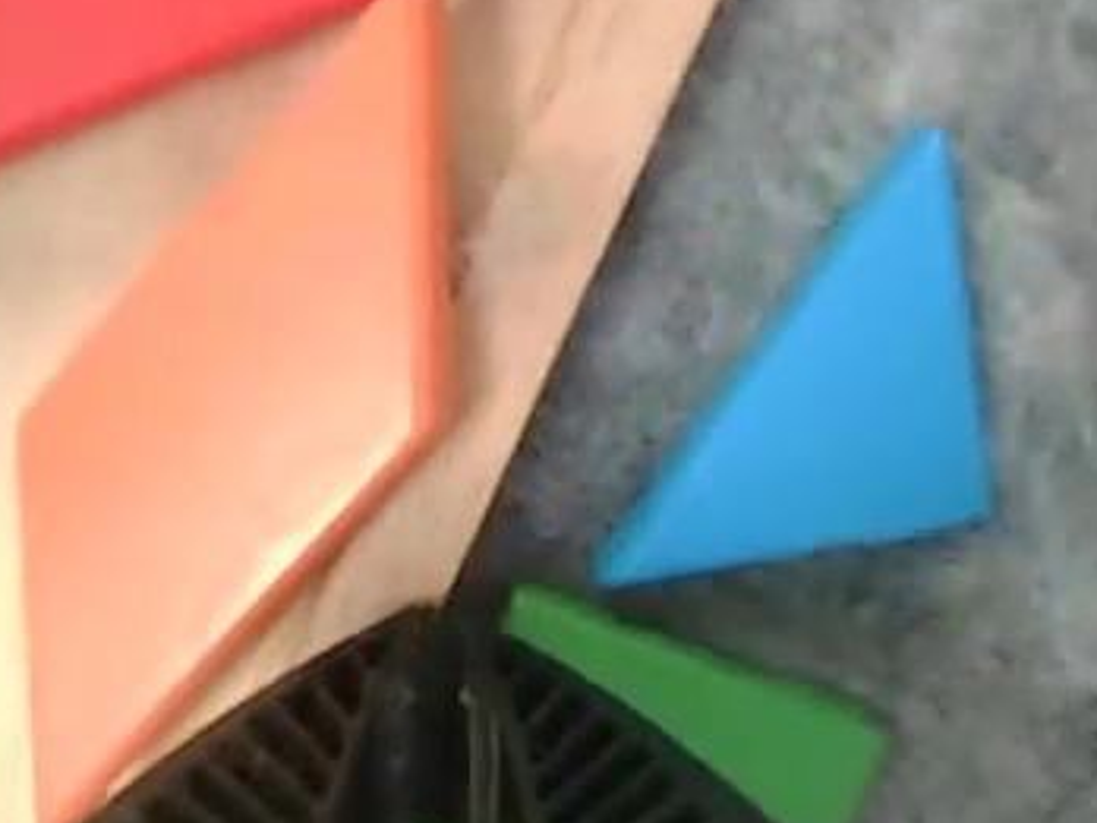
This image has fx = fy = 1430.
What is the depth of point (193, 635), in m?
0.12
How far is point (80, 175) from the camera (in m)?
0.12
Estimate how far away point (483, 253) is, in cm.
11.9
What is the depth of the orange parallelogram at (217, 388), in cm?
13.0
